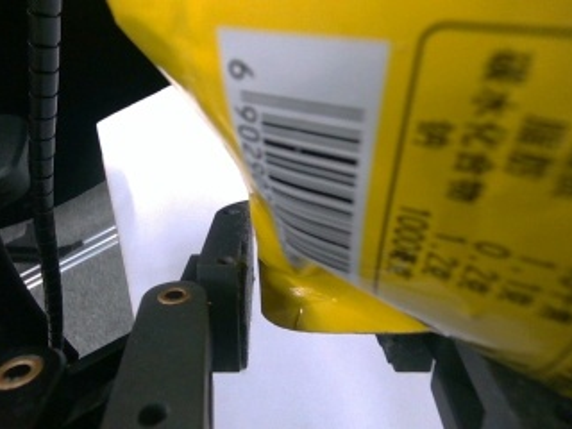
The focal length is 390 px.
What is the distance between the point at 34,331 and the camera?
0.317 m

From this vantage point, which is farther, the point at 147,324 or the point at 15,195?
the point at 15,195

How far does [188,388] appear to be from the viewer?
0.052 metres

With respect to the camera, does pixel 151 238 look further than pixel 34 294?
No

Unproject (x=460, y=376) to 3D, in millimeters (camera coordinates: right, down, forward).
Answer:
(31, 29, 70)

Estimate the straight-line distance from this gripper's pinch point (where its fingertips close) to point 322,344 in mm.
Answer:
87

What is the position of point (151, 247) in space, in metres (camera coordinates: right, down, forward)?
(-0.086, 0.021, 0.246)

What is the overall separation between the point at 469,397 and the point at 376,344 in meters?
0.111

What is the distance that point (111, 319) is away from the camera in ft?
3.547

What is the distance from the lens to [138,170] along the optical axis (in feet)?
0.977

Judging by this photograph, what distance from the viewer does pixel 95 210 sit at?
133.3 cm

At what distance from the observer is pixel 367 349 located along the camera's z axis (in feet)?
0.568

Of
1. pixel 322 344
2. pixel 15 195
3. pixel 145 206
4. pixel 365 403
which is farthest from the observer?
pixel 145 206

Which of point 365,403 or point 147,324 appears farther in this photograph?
point 365,403

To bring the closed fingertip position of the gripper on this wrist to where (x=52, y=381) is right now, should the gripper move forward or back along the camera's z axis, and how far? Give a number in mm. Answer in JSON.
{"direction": "back", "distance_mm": 57}

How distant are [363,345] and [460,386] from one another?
10.9 centimetres

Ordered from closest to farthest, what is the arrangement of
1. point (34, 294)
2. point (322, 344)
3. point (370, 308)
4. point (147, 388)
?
1. point (147, 388)
2. point (370, 308)
3. point (322, 344)
4. point (34, 294)

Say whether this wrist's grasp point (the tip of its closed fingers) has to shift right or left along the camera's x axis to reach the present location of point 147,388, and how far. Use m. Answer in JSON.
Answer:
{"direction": "left", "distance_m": 0.024}

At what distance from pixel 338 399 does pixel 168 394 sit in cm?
13.0

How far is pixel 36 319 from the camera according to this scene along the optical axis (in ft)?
1.024

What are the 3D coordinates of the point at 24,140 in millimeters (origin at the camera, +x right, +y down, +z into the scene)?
(-163, -46, 235)

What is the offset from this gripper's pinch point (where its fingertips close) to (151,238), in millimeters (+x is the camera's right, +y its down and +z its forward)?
(-93, 9, 138)

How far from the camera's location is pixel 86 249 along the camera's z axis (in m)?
1.257

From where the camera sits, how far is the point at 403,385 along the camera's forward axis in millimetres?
160

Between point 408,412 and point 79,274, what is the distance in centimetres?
126.7

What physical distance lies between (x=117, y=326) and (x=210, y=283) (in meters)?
1.126

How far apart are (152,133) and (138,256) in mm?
125
